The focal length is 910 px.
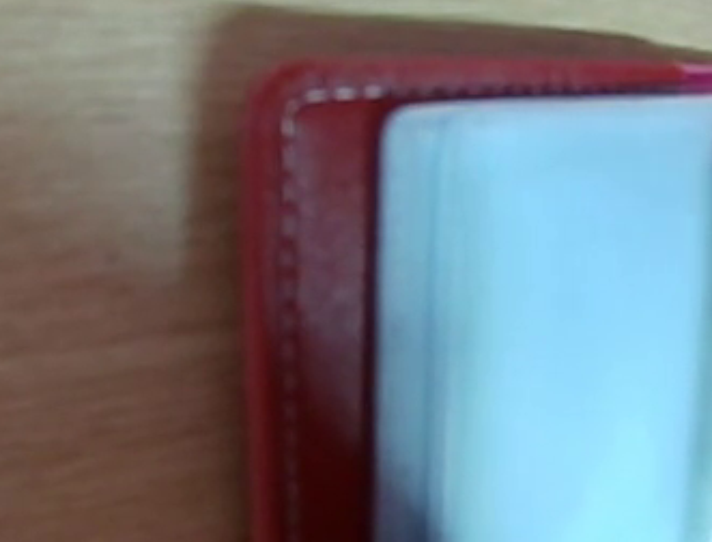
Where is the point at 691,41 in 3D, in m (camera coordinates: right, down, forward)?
(0.044, -0.030, 0.111)

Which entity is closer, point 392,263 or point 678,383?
point 392,263

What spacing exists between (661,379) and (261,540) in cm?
5.3

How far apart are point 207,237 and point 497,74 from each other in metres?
0.033

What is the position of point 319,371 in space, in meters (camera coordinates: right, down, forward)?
(-0.003, 0.009, 0.083)

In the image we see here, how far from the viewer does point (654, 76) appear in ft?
0.331

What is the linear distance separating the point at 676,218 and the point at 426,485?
4.3 cm

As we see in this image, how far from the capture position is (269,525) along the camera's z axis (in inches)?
3.35

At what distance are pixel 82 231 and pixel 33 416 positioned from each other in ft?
0.056

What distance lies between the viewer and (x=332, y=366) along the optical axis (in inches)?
3.29

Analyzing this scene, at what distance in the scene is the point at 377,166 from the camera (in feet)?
0.265

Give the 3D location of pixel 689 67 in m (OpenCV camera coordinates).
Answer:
(0.041, -0.025, 0.105)

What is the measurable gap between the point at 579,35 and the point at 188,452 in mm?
63

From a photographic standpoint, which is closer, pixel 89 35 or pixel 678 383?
pixel 89 35

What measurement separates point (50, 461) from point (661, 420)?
0.072 m

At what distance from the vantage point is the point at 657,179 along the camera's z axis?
0.100 metres

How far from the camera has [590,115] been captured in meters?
0.092

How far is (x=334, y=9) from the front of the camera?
84 millimetres

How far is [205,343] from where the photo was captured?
0.084 metres

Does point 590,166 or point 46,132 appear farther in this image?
point 590,166

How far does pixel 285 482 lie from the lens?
0.277 feet
